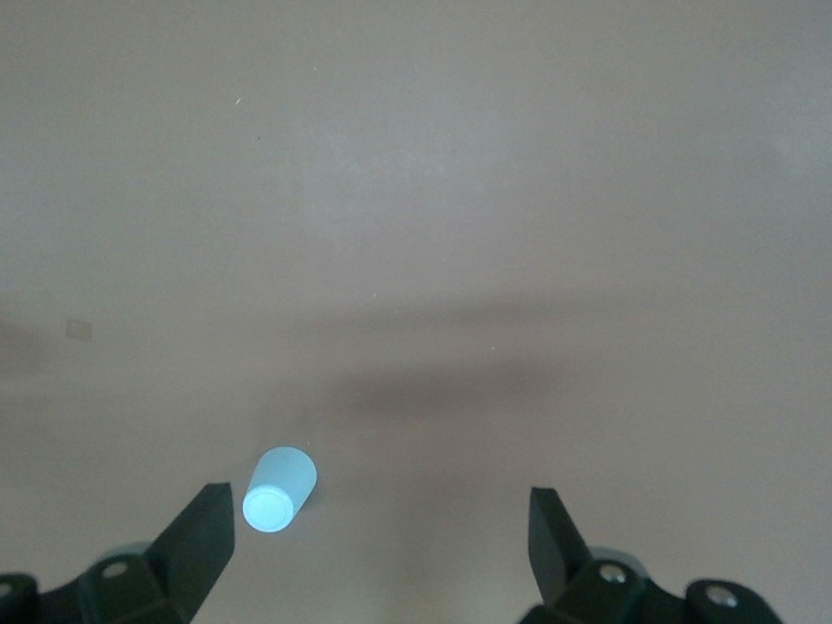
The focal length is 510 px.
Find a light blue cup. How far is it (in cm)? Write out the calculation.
Location: (280, 489)
Opposite edges: (258, 529), (298, 449)
Size in the image = √((298 − 258)² + (529 − 449)²) = 89 px
Real size ≈ 10.2 cm
Depth = focal length × real size / size in the image = 510 × 10.2 / 89 = 58.4 cm
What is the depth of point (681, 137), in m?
0.56
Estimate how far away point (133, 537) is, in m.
0.64
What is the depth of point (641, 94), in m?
0.55
